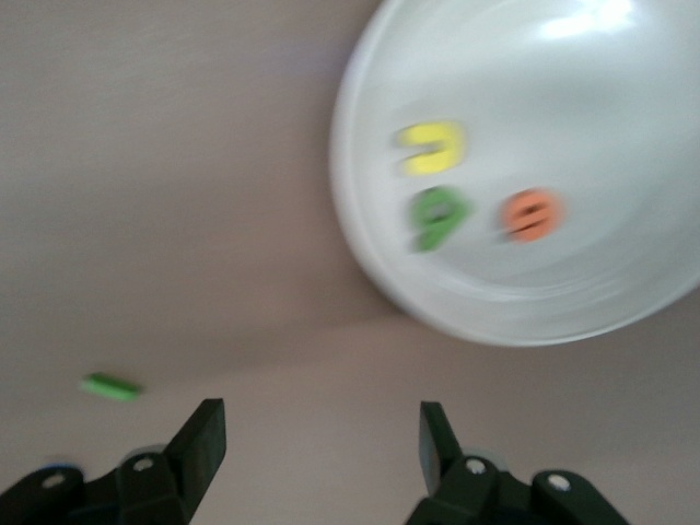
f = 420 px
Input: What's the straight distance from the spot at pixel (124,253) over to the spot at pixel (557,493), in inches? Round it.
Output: 9 inches
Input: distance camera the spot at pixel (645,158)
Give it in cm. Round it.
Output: 21 centimetres
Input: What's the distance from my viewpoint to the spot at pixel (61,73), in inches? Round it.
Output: 8 inches
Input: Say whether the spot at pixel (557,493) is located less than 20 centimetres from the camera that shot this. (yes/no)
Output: yes
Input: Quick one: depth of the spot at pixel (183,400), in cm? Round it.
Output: 29 centimetres
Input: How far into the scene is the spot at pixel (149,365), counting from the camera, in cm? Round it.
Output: 28 centimetres
